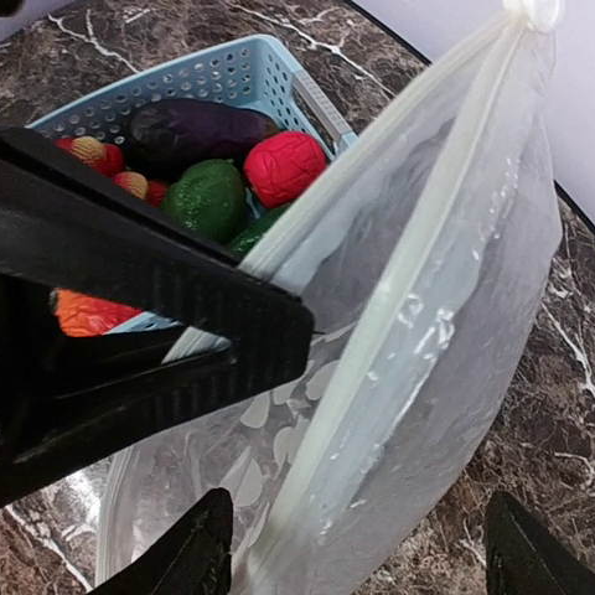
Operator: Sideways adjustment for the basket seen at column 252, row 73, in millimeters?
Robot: left 104
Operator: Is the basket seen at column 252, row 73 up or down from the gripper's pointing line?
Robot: up
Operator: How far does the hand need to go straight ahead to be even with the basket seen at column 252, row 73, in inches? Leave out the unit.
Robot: 14.1
